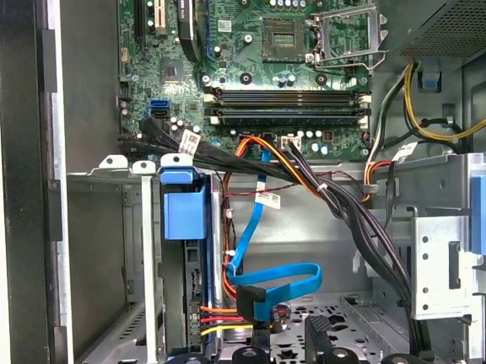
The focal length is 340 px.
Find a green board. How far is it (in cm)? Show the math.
Pixel: (147, 60)
Endpoints: (121, 78), (369, 78)
Size in the image = 369 - 121 = 248 px
Actual size ~ 24.4 cm
Distance from the camera = focal length * actual size / size in the image = 340 * 24.4 / 248 = 33.5 cm
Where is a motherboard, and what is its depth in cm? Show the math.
Pixel: (228, 68)
Endpoints: (121, 78), (369, 78)
Size in the image = 369 - 121 = 248 px
Actual size ~ 24.4 cm
Distance from the camera = focal length * actual size / size in the image = 340 * 24.4 / 248 = 33.5 cm
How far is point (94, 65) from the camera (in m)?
0.25
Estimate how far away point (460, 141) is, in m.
0.33
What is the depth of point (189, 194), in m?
0.19
